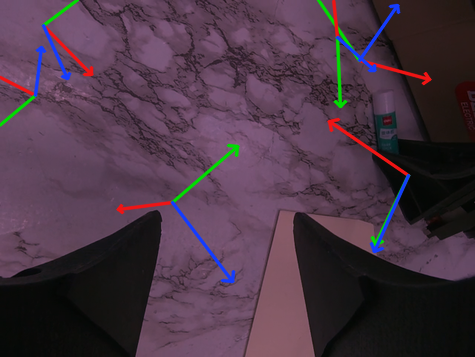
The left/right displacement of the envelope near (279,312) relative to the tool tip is 4.7 cm to the right.
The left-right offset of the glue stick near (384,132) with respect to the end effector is 15.7 cm to the right.
